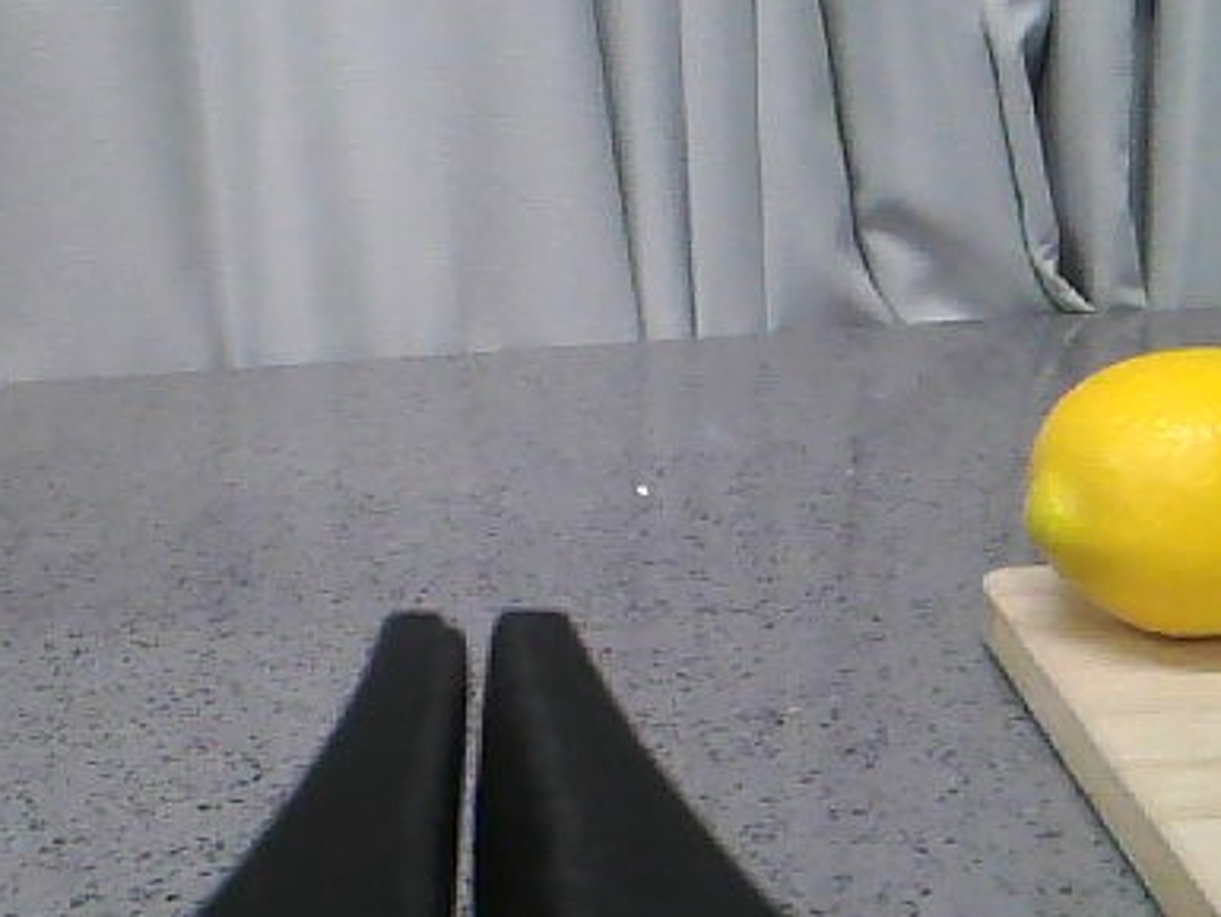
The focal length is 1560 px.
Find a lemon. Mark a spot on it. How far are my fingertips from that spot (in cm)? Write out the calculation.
Where the fingertips would meet: at (471, 723), depth: about 11.6 cm
Lemon: at (1213, 487), depth: about 33.3 cm
Ahead = object depth - fingertip depth = 33.3 - 11.6 = 21.7 cm
Right of the fingertips: about 15.6 cm
Down from the fingertips: about 1.1 cm
Straight-line distance = sqrt(ahead^2 + right^2 + down^2) = sqrt(21.7^2 + 15.6^2 + 1.1^2) = 26.7 cm
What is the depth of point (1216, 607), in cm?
33.8
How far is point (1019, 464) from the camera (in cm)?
53.5
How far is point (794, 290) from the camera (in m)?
0.723
